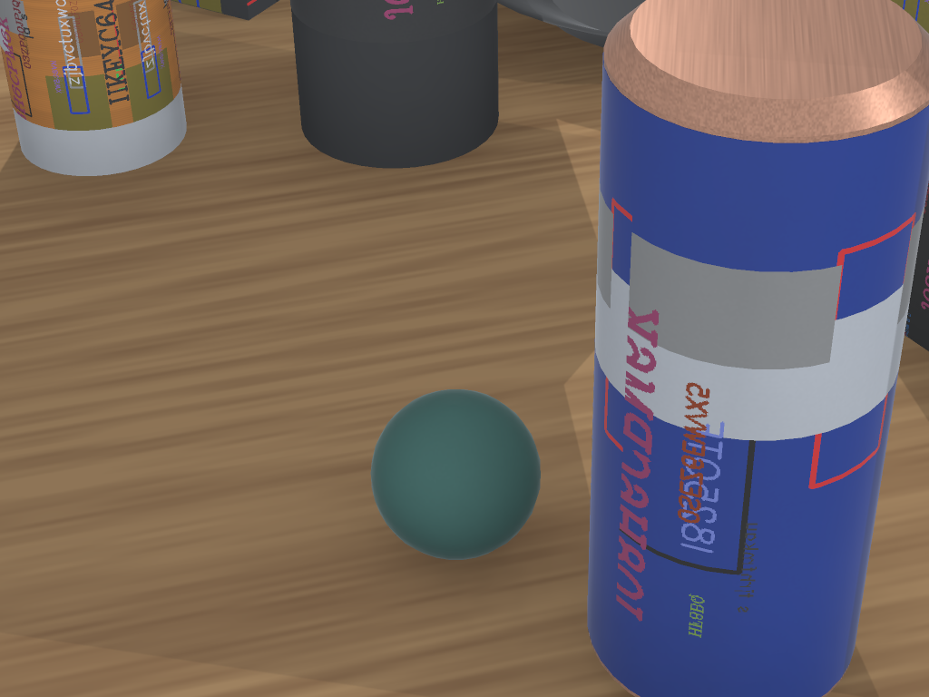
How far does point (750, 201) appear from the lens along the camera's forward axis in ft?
0.849

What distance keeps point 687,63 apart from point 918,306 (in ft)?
0.593

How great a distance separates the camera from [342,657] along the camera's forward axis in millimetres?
348

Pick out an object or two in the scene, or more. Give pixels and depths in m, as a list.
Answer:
- can (748, 334): 0.273 m

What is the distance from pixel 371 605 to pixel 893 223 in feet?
0.475

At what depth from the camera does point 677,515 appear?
30.0 cm

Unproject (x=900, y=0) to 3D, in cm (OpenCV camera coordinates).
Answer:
(9.9, -7.9, 39.2)

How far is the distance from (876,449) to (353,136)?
0.238 m

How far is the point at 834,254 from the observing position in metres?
0.265

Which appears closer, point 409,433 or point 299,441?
point 409,433

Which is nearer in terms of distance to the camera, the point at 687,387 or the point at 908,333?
the point at 687,387

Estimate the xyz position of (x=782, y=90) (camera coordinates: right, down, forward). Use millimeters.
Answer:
(47, -38, 255)

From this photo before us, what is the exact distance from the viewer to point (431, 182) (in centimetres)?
49.6

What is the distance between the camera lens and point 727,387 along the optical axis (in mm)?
280

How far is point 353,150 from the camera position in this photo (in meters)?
0.503

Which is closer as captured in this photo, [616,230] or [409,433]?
[616,230]

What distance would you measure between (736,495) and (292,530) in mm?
121

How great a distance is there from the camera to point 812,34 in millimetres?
269
